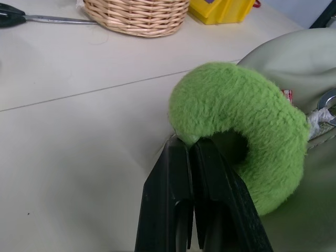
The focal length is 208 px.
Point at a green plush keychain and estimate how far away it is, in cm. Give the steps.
Position in the image: (241, 120)
Opposite edges: (188, 73), (300, 181)
Size in pixels = √((300 - 188)² + (181 - 73)²) = 156 px
Physical size ≈ 6.0 cm
Depth = focal length · physical size / size in pixels = 208 · 6.0 / 156 = 8.0 cm
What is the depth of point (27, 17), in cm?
29.9
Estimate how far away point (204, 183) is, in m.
0.06
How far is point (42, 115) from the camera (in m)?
0.21
